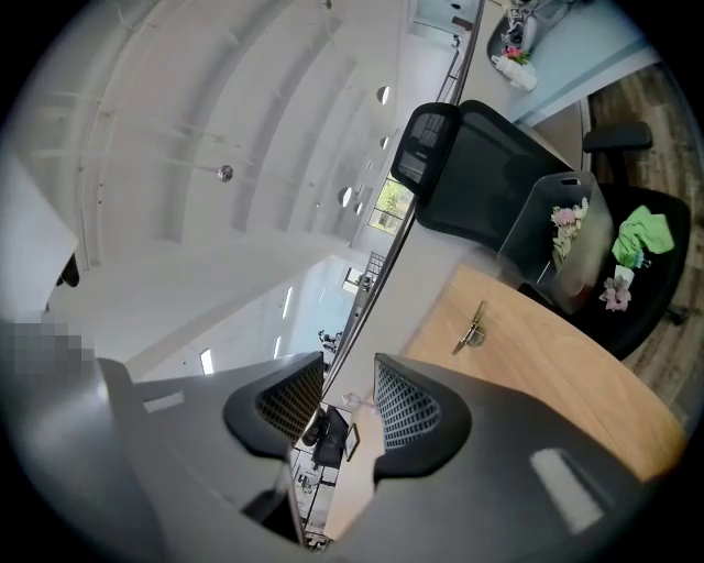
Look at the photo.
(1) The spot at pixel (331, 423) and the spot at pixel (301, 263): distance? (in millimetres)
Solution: They're about 2947 millimetres apart.
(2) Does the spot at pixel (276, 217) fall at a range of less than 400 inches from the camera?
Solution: Yes
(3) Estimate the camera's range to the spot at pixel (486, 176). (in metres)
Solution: Looks like 0.431 metres.
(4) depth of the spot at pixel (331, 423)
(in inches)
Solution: Looks like 43.6 inches.
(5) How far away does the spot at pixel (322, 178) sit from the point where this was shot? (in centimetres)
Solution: Around 511.9 centimetres.
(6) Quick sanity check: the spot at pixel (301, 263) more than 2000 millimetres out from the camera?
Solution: Yes
